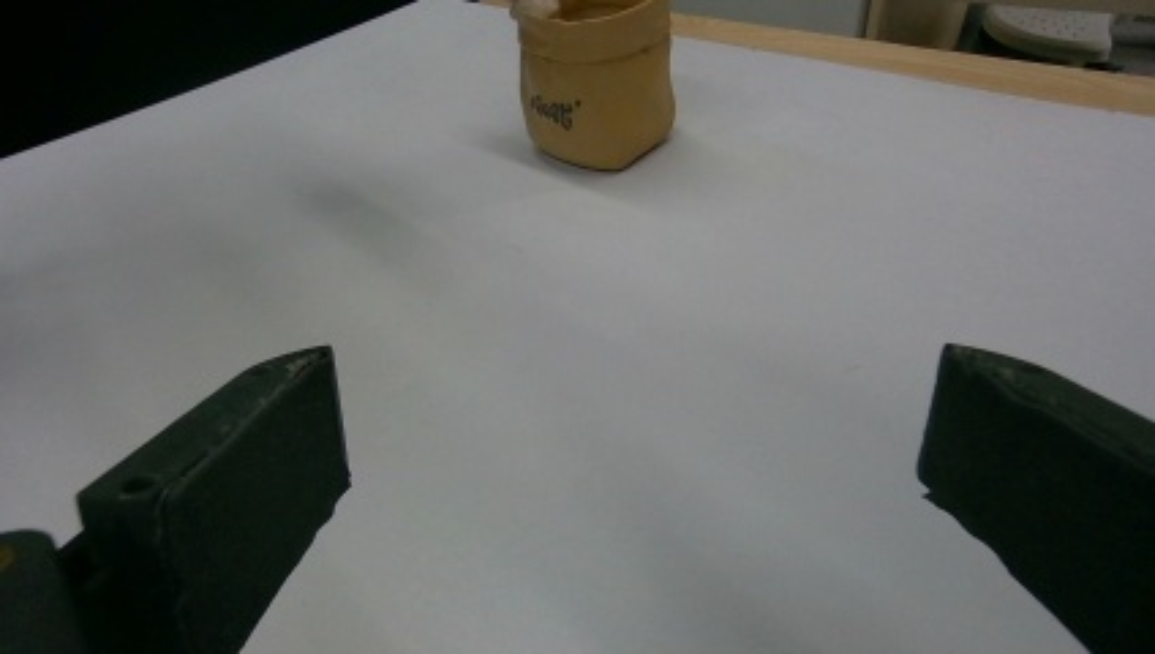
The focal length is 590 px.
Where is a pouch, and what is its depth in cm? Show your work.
Position in the image: (595, 85)
Opposite edges: (521, 85), (671, 85)
Span in pixels = 671 − 521 = 150 px
Actual span ≈ 7.7 cm
Depth = focal length × actual span ÷ span in pixels = 590 × 7.7 ÷ 150 = 30.3 cm
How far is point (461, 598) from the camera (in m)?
0.160
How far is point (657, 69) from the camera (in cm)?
29.0
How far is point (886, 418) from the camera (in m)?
0.180
